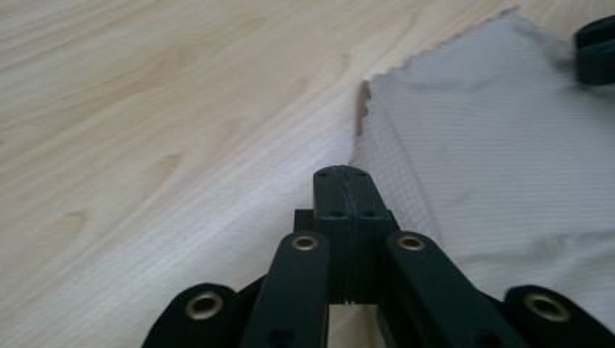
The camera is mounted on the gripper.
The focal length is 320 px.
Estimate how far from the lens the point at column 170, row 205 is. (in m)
0.151 metres
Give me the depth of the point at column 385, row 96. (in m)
0.184 metres
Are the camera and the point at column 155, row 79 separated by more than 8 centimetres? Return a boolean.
true
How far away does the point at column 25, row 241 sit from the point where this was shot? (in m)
0.141 metres
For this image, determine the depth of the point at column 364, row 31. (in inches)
8.2 inches
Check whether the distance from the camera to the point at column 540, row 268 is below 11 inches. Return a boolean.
true
